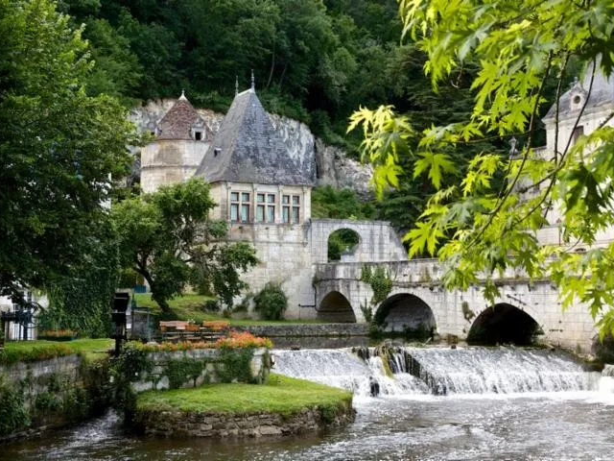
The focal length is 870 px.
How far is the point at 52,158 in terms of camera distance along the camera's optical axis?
55.6 ft

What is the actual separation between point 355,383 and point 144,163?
2829 centimetres

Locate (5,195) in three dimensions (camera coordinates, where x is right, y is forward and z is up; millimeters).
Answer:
(-5391, 15467, 626)

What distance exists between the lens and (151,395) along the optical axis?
58.8ft

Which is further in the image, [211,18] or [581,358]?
[211,18]

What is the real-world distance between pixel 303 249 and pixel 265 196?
3200mm

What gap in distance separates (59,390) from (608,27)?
1656 cm

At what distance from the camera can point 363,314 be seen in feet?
126

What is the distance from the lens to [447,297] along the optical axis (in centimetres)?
3409

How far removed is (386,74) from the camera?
61119 mm

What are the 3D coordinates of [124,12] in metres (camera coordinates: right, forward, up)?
(-11.82, 55.98, 14.05)

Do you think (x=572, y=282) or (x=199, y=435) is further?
(x=199, y=435)

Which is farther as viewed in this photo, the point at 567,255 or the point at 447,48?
the point at 567,255

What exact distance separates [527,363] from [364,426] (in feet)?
32.8

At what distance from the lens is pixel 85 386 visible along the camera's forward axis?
63.5 ft

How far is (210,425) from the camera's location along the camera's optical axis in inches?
655

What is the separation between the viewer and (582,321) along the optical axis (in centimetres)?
2880

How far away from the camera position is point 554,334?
29662 mm

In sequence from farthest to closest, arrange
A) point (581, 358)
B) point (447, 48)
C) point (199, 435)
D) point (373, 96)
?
1. point (373, 96)
2. point (581, 358)
3. point (199, 435)
4. point (447, 48)

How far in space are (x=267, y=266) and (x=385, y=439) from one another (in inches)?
967

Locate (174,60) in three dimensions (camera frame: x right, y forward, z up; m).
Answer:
(-8.75, 57.01, 11.15)

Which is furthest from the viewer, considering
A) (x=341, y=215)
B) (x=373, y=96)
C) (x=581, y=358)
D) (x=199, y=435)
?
(x=373, y=96)

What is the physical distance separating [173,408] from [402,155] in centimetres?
1324
